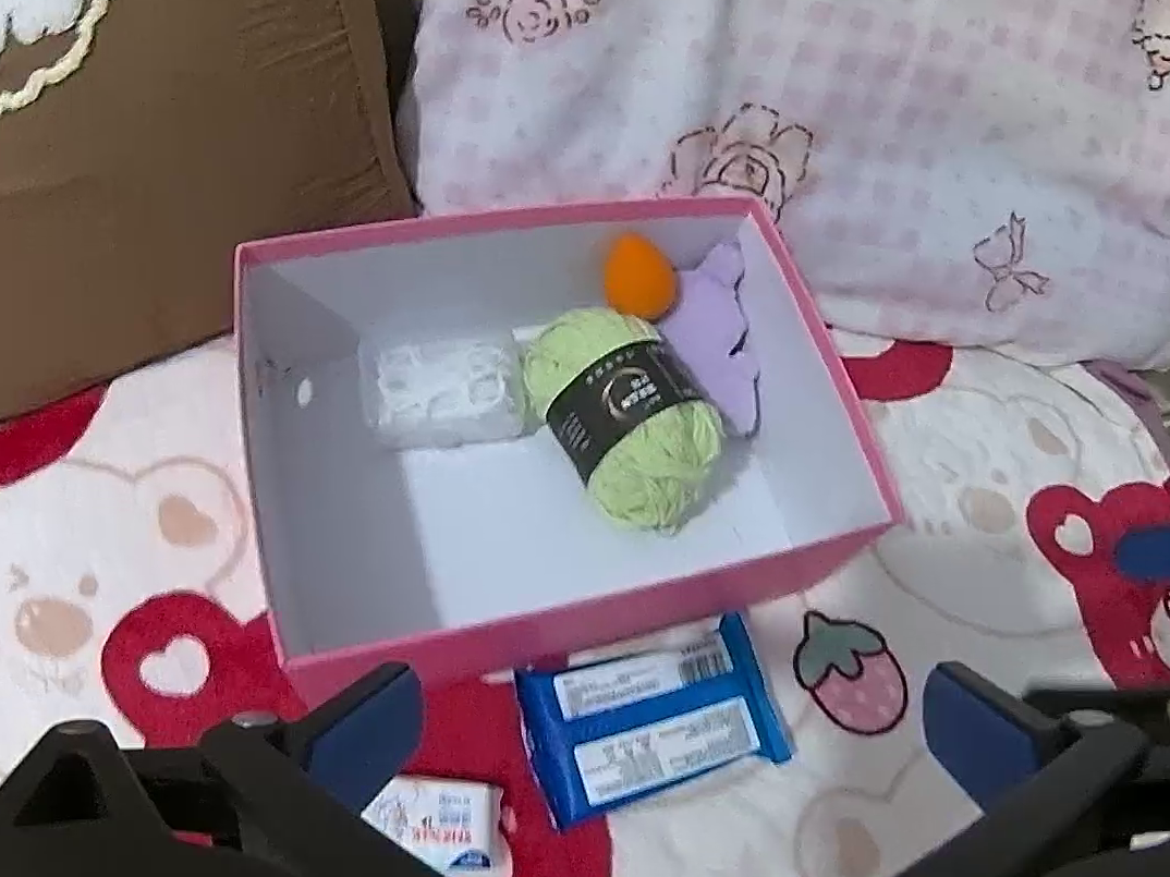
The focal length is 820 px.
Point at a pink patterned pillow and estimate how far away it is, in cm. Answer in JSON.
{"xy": [980, 67], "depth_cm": 43.4}
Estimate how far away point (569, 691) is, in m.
0.403
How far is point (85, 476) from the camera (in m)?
0.380
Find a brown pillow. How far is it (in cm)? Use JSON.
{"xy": [85, 52], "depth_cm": 27.3}
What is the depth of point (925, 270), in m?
0.527
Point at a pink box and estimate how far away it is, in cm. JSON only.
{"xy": [460, 563], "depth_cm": 42.4}
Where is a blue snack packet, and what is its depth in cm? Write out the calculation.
Location: (617, 731)
Endpoints: (530, 754), (764, 682)
Apparent span = √((764 - 530)² + (754 - 682)²) = 245 px
Actual span ≈ 12.8 cm
Distance = focal length × actual span / apparent span = 820 × 12.8 / 245 = 42.8 cm
